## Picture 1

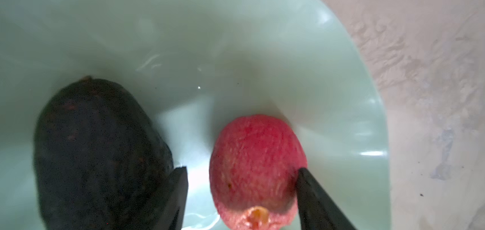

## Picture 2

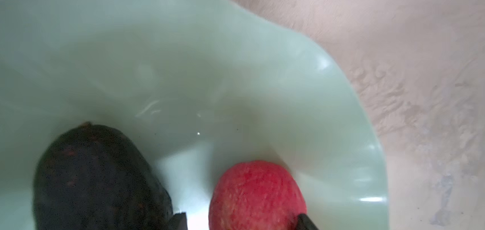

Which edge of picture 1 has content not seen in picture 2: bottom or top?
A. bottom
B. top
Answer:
A
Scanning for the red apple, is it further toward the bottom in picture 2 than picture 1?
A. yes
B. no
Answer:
A
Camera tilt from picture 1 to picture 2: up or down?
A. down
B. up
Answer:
B
